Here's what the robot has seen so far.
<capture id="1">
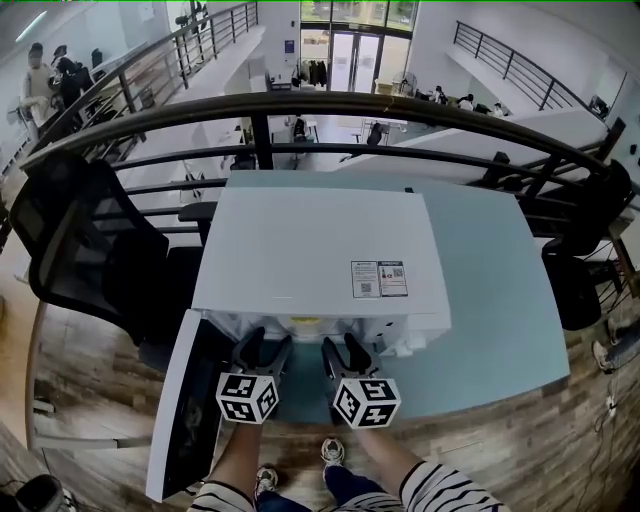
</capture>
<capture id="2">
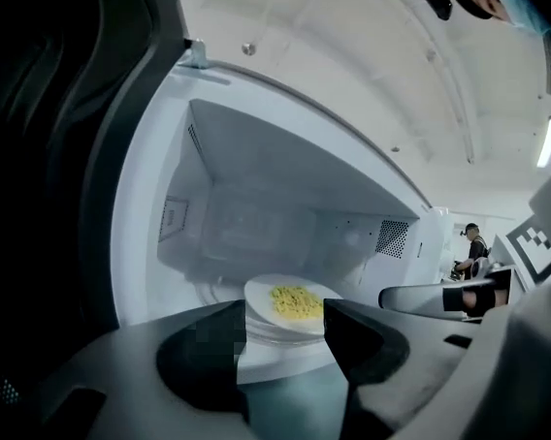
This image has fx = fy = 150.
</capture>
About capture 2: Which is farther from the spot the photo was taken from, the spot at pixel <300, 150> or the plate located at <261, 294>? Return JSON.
{"value": "plate located at <261, 294>"}
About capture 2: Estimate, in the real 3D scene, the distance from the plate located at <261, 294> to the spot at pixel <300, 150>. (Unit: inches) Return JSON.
{"value_in": 7.1}
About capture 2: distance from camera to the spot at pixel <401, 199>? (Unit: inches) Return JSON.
{"value_in": 5.1}
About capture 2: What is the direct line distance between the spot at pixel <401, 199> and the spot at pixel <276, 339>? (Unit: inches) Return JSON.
{"value_in": 8.0}
